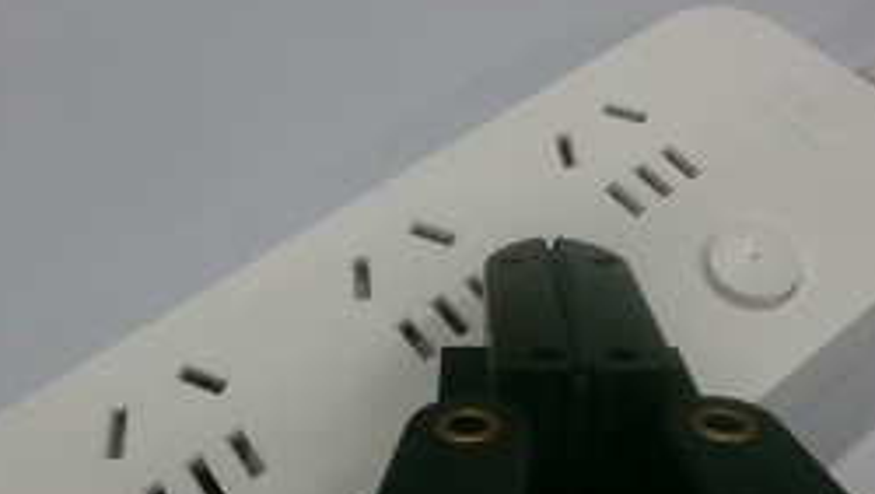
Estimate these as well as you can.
**Pulling the power strip to centre it in the picture: is the leading edge its right or left side?**
left

**If you stood in front of the camera facing into its lens, which hand would be on the side of the round white button seen at column 750, row 261: left or right?**
left

**To centre the power strip in view, should the wrist camera pan left or right?**
right

**After applying np.flipud to the image, which would appear lower, the round white button seen at column 750, row 261 or the power strip?**
the power strip

**Which way should the camera pan to bring the round white button seen at column 750, row 261 to the middle of the frame: left or right?**
right

